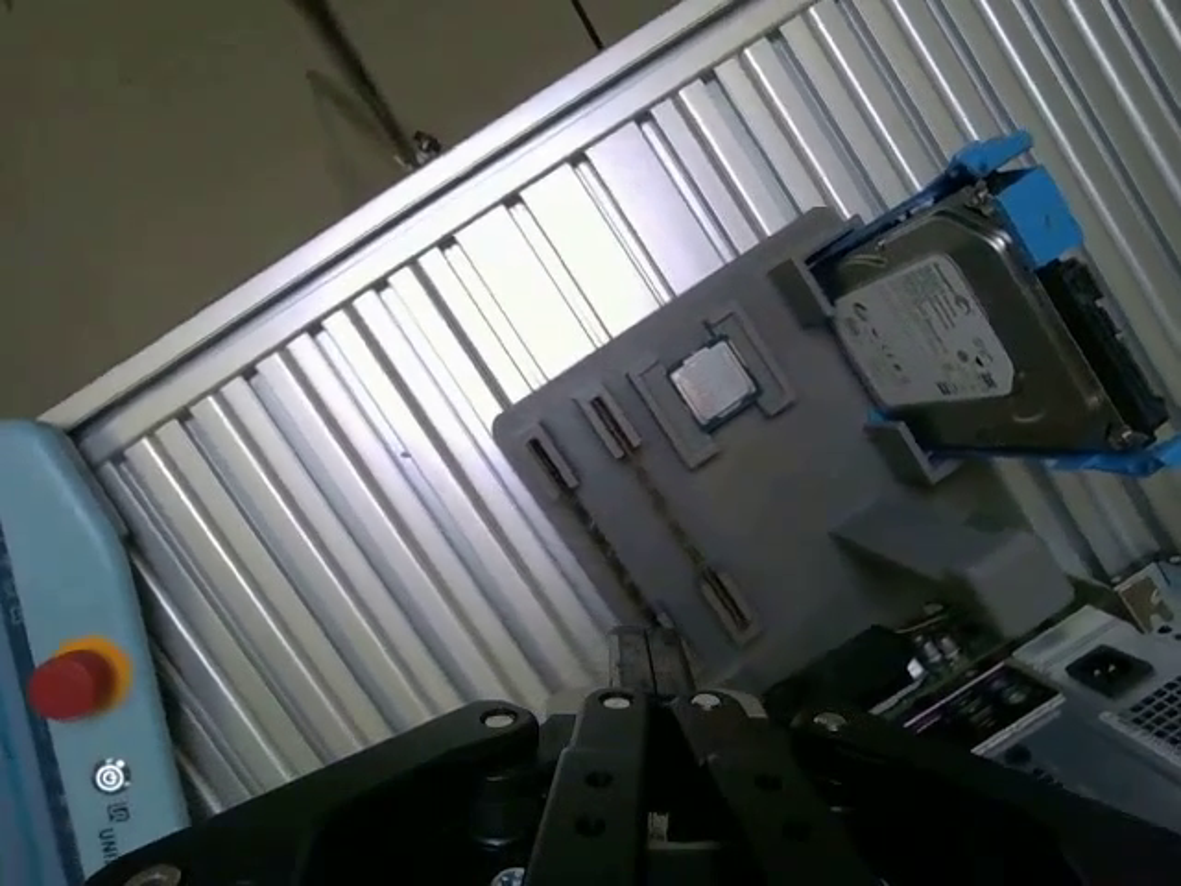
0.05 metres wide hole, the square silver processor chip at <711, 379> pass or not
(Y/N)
Y
